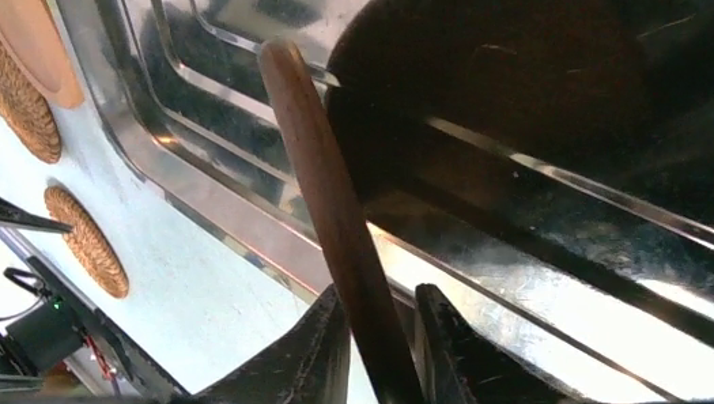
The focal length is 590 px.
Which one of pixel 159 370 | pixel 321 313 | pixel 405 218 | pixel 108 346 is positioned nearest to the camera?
pixel 321 313

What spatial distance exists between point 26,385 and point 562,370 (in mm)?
344

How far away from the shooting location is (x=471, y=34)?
0.116 meters

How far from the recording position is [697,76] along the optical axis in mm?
90

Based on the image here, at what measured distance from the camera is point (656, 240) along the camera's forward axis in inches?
4.30

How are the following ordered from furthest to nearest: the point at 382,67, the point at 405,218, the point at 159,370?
the point at 159,370
the point at 405,218
the point at 382,67

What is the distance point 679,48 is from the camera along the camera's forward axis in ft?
0.295

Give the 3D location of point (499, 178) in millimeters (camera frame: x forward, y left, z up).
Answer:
(130, -32, 5)

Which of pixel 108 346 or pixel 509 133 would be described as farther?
pixel 108 346

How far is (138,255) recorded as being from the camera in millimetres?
375

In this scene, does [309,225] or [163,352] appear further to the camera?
[163,352]

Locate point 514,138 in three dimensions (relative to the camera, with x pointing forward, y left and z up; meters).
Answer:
(0.121, -0.033, 0.013)

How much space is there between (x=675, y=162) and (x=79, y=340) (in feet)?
2.160

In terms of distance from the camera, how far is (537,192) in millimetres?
124

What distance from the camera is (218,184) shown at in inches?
9.24

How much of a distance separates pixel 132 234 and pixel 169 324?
0.085m

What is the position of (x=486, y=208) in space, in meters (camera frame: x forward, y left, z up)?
(0.137, -0.031, -0.002)

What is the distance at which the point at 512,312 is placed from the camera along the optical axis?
0.490 ft

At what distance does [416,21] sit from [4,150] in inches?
18.70

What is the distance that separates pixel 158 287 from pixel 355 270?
0.297 meters

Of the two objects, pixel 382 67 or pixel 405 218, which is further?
pixel 405 218

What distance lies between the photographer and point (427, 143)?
5.50 inches
